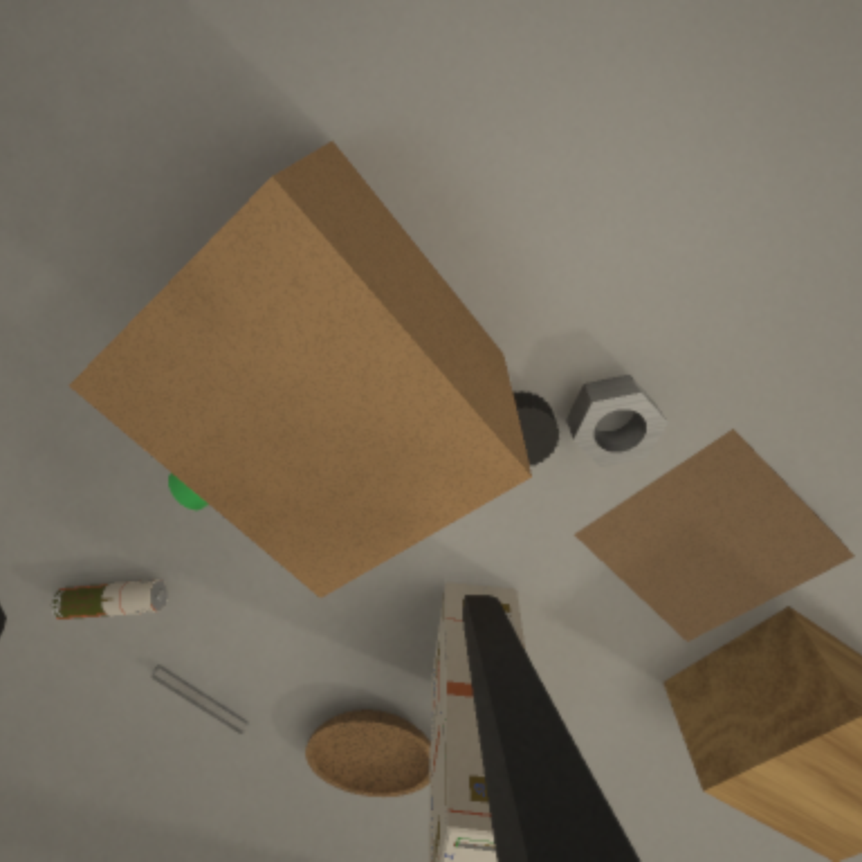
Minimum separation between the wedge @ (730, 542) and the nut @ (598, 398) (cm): 2
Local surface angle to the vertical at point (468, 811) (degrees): 0
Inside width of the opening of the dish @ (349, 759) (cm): 6
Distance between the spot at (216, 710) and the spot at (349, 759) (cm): 8
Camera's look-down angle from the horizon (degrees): 59
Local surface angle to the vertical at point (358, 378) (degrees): 90
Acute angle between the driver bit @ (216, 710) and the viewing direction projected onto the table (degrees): 42
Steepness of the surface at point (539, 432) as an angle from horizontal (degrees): 0
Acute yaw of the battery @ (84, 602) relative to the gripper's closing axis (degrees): 12
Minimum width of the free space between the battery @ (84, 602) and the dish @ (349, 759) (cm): 10
